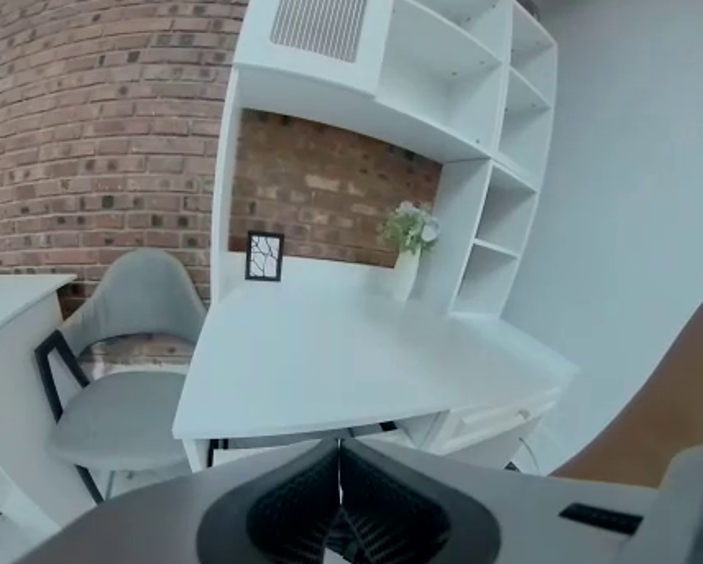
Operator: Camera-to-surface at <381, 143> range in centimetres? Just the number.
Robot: 84.6
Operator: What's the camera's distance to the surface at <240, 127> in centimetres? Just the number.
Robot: 66.8
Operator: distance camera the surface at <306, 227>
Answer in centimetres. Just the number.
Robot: 84.3
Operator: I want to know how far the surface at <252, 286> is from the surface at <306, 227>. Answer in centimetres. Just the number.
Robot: 29.0
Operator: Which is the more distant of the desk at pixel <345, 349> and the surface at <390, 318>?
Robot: surface at <390, 318>
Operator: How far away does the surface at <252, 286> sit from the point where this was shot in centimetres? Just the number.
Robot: 67.3
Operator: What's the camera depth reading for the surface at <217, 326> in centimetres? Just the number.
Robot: 42.2
